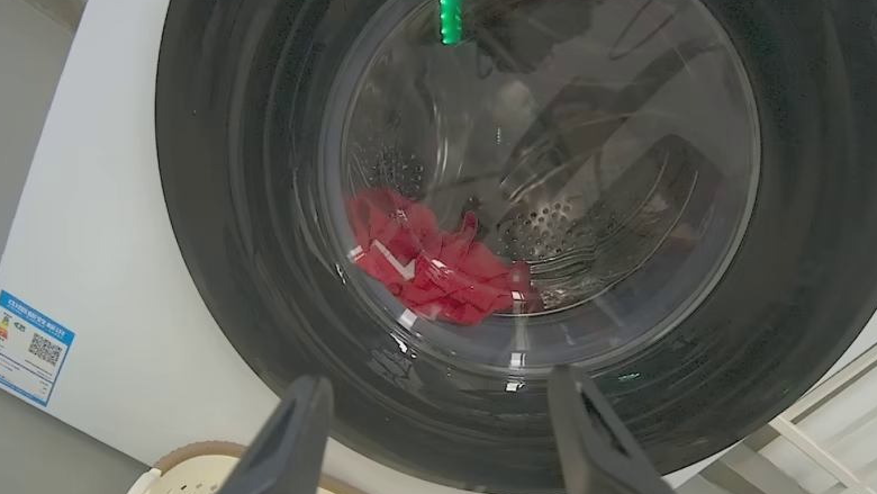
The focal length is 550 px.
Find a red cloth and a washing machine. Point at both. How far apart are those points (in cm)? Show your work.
Red cloth: at (439, 269), depth: about 43.4 cm
Washing machine: at (473, 140), depth: about 38.8 cm
Gap in the image plane: about 9.3 cm
Depth gap = 43.4 - 38.8 = 4.6 cm
Distance = sqrt(gap in the image plane^2 + depth gap^2) = sqrt(9.3^2 + 4.6^2) = 10.4 cm
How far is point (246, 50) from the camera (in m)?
0.303
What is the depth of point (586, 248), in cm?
42.9
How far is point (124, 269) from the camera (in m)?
0.401
